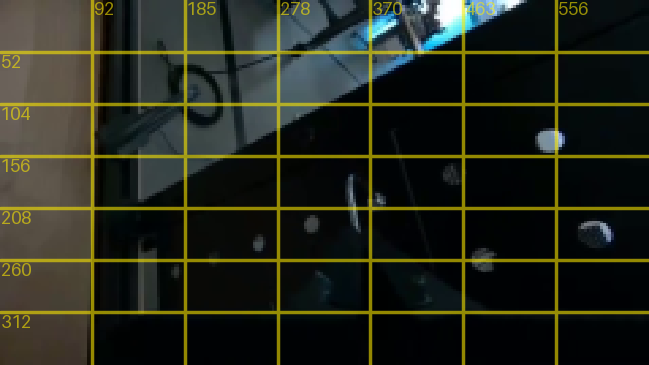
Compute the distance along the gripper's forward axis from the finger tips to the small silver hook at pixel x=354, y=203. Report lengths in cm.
~3.3 centimeters

